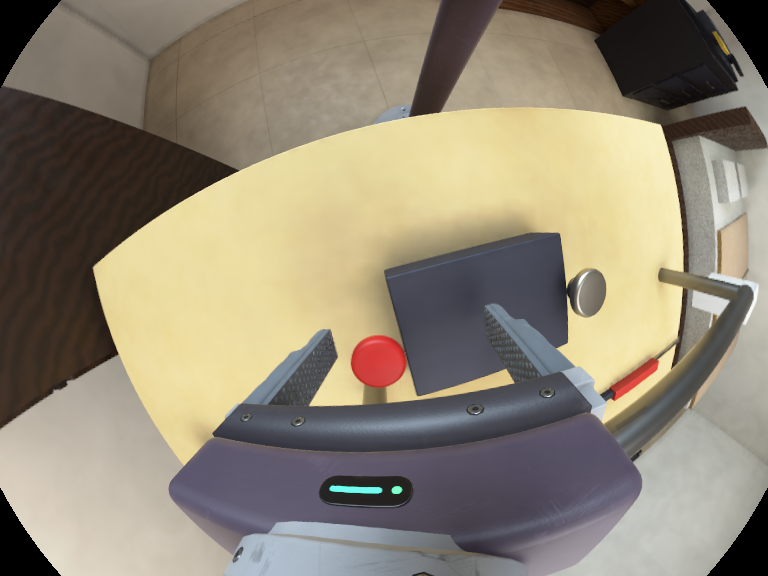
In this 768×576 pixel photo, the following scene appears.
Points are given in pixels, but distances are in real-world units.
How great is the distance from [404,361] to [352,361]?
0.036 meters

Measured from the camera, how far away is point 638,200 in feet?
0.756

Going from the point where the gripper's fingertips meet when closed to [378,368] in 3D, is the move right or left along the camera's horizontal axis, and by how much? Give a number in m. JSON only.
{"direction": "left", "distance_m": 0.021}

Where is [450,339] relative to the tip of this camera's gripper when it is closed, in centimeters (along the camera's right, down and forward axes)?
(3.7, 0.9, 2.2)

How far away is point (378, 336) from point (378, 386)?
3.8cm

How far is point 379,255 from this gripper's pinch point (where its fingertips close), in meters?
0.088

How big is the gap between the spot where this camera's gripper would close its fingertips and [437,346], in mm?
38

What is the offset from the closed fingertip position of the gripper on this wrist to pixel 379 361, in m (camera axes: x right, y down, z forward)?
(-0.020, 0.019, -0.006)

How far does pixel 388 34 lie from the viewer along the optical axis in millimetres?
868

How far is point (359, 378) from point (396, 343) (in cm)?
3.7

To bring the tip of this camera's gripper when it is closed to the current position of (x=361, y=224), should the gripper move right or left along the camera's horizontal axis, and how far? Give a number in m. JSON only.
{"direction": "left", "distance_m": 0.038}

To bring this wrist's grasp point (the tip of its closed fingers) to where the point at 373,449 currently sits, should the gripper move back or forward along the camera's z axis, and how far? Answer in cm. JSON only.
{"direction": "back", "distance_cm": 12.8}

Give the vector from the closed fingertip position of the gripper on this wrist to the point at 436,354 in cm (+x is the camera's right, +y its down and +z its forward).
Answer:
(2.6, 2.2, 2.4)

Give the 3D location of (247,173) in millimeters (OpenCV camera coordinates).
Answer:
(-138, -115, 221)

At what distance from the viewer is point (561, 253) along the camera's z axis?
0.193 meters

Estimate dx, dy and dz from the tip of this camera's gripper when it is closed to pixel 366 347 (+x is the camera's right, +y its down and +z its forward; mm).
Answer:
(-29, 8, -8)

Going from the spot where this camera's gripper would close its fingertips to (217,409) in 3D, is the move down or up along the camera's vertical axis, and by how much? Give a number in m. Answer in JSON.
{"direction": "down", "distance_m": 0.129}

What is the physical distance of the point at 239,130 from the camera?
0.951 metres

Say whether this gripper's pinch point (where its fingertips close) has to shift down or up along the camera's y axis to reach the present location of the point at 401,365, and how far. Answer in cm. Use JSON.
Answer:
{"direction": "down", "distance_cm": 2.2}

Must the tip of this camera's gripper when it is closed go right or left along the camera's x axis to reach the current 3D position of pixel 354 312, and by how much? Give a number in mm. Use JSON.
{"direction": "left", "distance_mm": 46}
